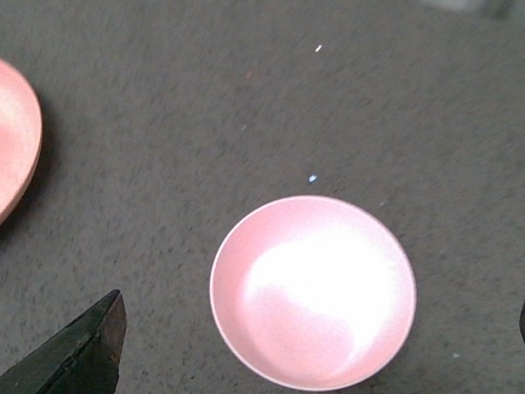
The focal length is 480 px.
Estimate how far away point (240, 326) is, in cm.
30.4
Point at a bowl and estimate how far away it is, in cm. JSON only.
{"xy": [314, 283], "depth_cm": 33.0}
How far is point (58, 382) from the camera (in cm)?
7.4
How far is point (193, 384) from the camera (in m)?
0.30
